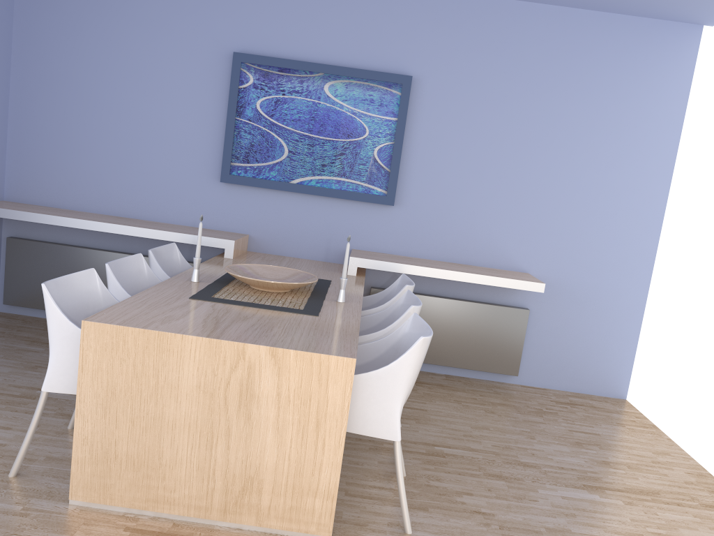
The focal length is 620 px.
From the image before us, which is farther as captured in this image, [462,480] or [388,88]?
[388,88]

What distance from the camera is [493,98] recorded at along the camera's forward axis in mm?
4344

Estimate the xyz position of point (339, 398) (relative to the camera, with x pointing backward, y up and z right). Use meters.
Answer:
(-2.25, -0.48, -0.06)

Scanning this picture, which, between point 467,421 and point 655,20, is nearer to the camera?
point 467,421

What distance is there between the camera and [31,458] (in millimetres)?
2633

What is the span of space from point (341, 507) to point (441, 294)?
2.24 m

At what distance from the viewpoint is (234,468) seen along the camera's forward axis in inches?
90.4

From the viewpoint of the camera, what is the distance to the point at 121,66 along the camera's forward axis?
173 inches

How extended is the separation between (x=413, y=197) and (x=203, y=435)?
2635 mm

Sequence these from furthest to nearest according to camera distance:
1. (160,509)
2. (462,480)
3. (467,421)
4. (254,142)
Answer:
(254,142)
(467,421)
(462,480)
(160,509)

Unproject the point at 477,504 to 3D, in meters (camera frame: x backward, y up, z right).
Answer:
(-2.76, -1.05, 0.54)

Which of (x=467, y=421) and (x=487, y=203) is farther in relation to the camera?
(x=487, y=203)

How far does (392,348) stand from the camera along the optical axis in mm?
2828

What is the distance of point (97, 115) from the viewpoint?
444 cm

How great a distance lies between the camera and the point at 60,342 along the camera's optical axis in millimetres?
2414

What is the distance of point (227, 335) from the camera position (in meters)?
2.30

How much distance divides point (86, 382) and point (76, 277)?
647 mm

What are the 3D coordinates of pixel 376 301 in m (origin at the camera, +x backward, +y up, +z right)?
(-4.00, -0.21, 0.12)

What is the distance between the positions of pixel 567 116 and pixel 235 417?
326 cm

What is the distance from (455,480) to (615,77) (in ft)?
9.85

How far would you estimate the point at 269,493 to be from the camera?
7.57 feet

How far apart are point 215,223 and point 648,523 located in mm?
3272

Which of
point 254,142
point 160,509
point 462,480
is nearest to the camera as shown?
point 160,509
